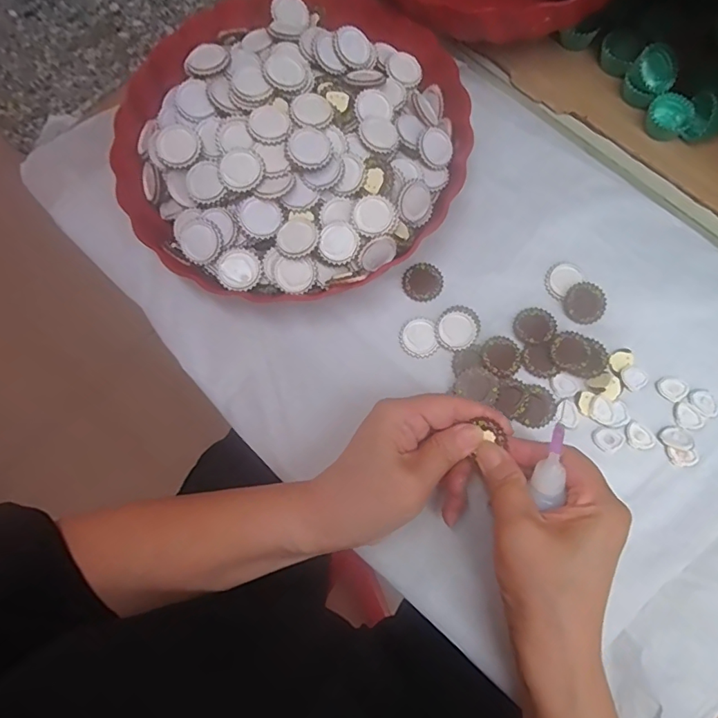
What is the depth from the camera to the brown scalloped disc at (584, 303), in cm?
34.8
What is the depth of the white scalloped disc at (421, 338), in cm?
34.9
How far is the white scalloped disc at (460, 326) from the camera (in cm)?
34.9
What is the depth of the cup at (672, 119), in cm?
37.2
